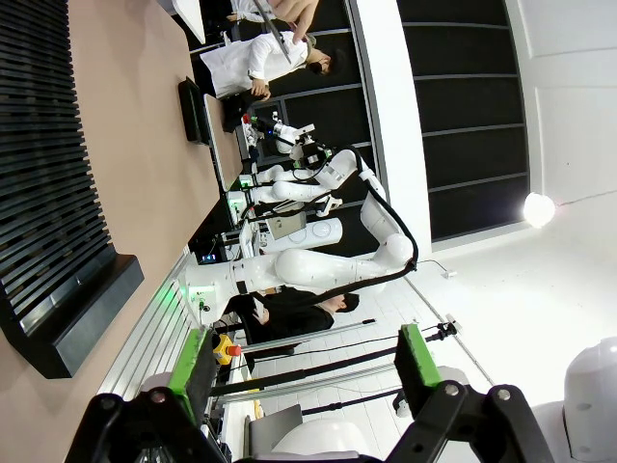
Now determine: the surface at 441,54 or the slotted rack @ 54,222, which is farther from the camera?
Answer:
My answer is the surface at 441,54.
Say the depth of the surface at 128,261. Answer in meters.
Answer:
Roughly 0.326 meters.
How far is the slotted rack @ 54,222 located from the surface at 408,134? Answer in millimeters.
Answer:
Straight line: 4989 millimeters.
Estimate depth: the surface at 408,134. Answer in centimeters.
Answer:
It's roughly 472.1 centimeters from the lens.
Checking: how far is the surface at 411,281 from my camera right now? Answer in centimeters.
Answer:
Maybe 496.8 centimeters.
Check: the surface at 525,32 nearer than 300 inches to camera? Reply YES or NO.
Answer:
YES.
